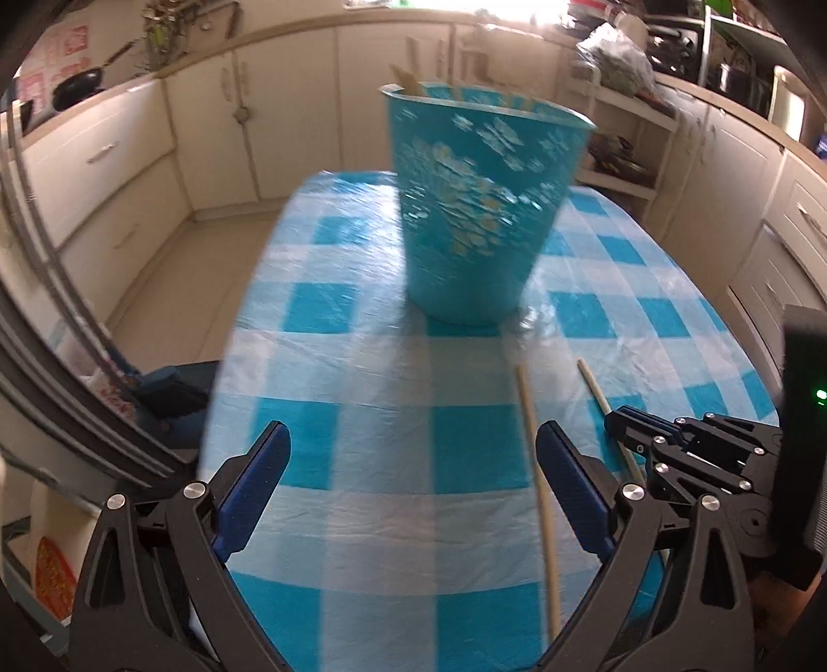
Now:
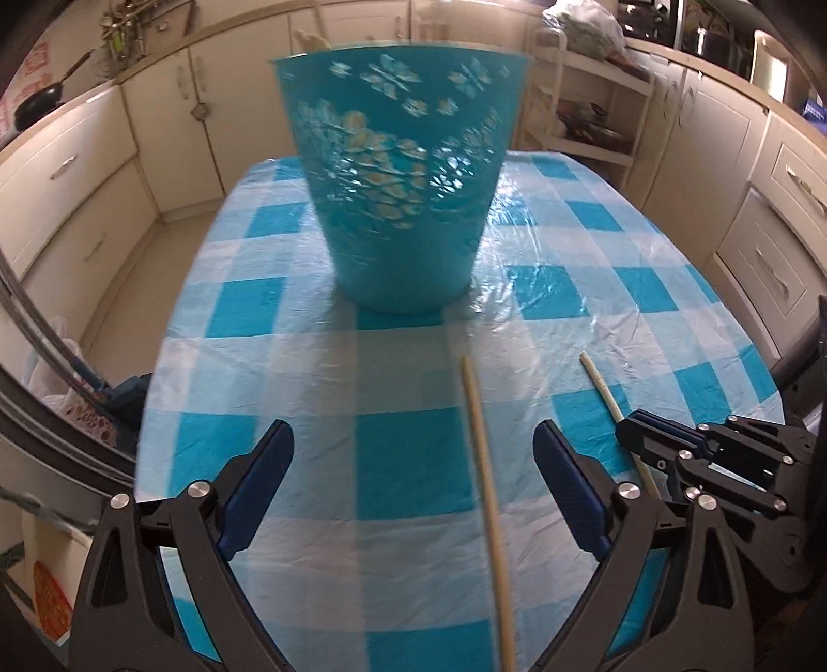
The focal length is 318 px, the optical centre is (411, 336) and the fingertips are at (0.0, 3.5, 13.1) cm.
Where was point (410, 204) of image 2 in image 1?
[495, 236]
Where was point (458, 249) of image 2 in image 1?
[517, 274]
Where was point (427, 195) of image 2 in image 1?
[509, 230]
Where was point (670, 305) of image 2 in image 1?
[684, 332]
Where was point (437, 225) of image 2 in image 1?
[510, 255]
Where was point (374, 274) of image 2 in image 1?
[450, 289]
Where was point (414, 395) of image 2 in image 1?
[478, 393]
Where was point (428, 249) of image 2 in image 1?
[498, 273]
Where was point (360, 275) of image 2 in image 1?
[436, 289]
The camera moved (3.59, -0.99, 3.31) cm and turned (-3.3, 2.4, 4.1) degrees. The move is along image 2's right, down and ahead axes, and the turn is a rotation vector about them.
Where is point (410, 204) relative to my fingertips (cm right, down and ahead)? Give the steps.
Match in image 1: (495, 236)
Lens distortion: too large to triangulate
Estimated depth ≈ 13.4 cm
Right of the camera ≈ 0.0 cm
Down from the camera ≈ -5.9 cm
From the fingertips = (right, down, depth) − fingertips = (0.0, -5.9, 13.4) − (0.0, 3.5, 13.1) = (0.0, -9.4, 0.3) cm
Between the fingers? no
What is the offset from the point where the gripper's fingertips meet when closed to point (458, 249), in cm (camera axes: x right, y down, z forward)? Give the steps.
Match in image 1: (517, 274)
Lens distortion: too large to triangulate
Estimated depth ≈ 17.1 cm
Right of the camera = (x − centre x) × depth ÷ focal length = (458 − 411) × 17.1 ÷ 318 = 2.5 cm
Down from the camera = (y − centre y) × depth ÷ focal length = (249 − 336) × 17.1 ÷ 318 = -4.7 cm
From the fingertips = (right, down, depth) − fingertips = (2.5, -4.7, 17.1) − (0.0, 3.5, 13.1) = (2.5, -8.2, 4.0) cm
Between the fingers? no
